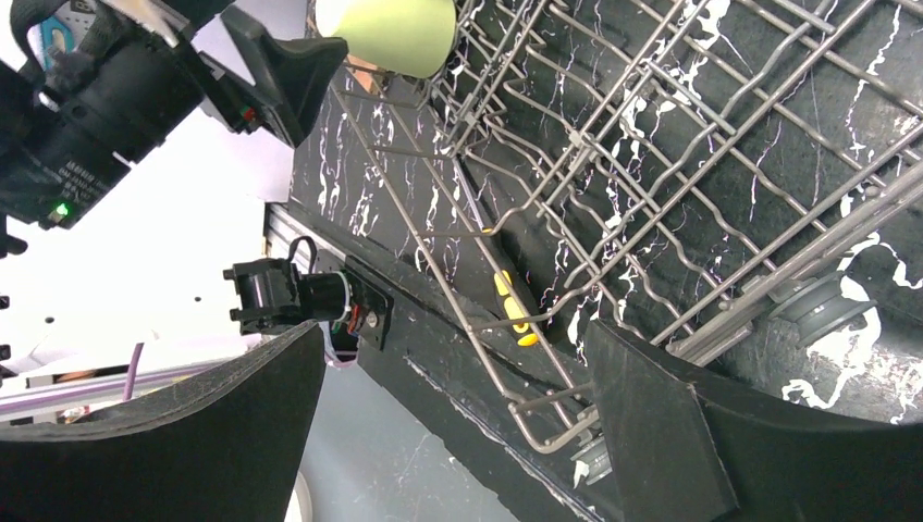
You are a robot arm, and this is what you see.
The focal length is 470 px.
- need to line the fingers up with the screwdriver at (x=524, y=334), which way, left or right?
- Right
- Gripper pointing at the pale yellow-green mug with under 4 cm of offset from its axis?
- No
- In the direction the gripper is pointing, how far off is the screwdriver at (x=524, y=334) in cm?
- Around 11 cm
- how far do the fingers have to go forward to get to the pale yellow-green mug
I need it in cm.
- Around 32 cm
